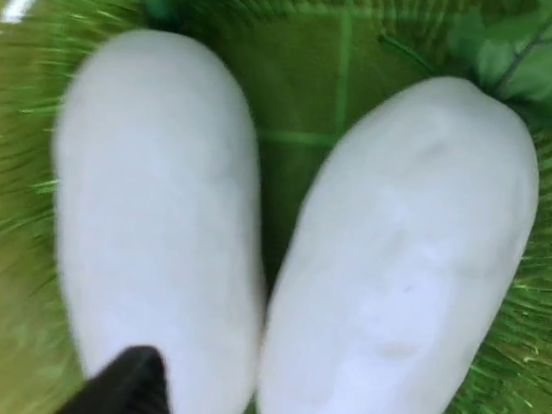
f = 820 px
Prompt: Pixel x=115, y=375 vs pixel x=388, y=392, which is nearer the lens? Reply in plain English.
Response: The nearer to the camera, of pixel x=115, y=375 and pixel x=388, y=392, is pixel x=115, y=375.

Prompt: How far is it from pixel x=476, y=234 over to pixel x=516, y=253? I need it in inches. Reply in plain English.
Response: Pixel x=476, y=234 and pixel x=516, y=253 are 0.5in apart.

Prompt: What's the distance between pixel x=538, y=381 and pixel x=211, y=286? I need it in inches. Reply in plain English.
Response: The 3D distance between pixel x=538, y=381 and pixel x=211, y=286 comes to 3.9in.

